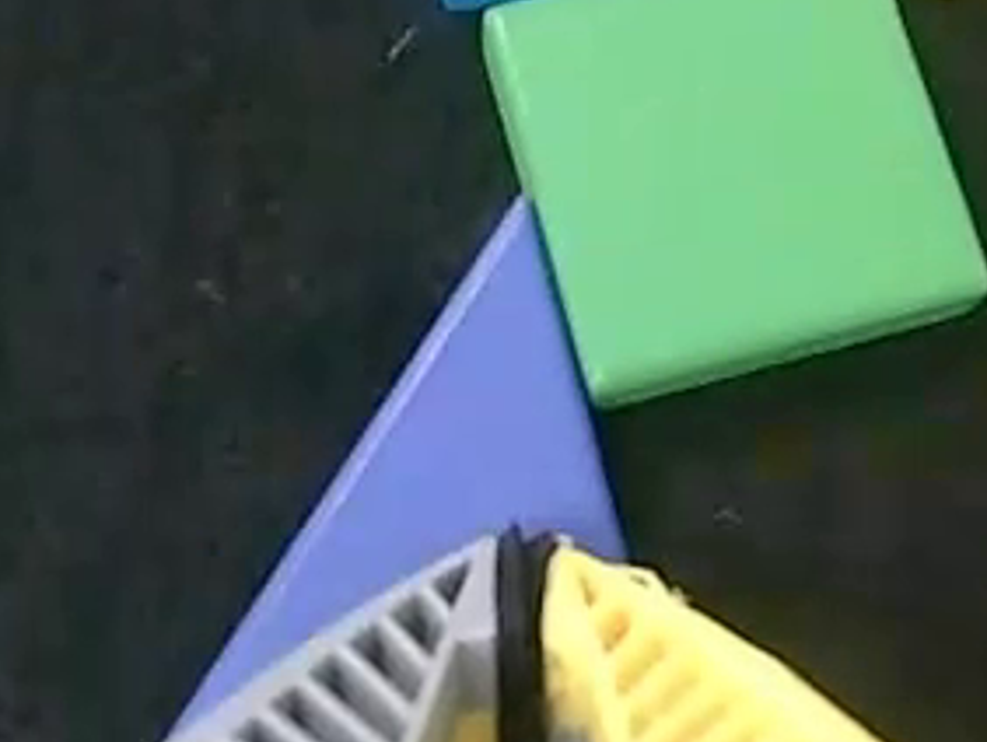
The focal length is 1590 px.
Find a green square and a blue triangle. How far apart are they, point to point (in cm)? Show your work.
Green square: at (719, 124), depth ≈ 13.5 cm
Blue triangle: at (477, 446), depth ≈ 12.6 cm
Gap in the image plane ≈ 3.3 cm
Depth gap = 13.5 − 12.6 = 0.9 cm
Straight-line distance = √(gap in the image plane² + depth gap²) = √(3.3² + 0.9²) = 3.4 cm
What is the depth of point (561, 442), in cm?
12.6
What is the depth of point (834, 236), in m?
0.133
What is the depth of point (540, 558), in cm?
12.6
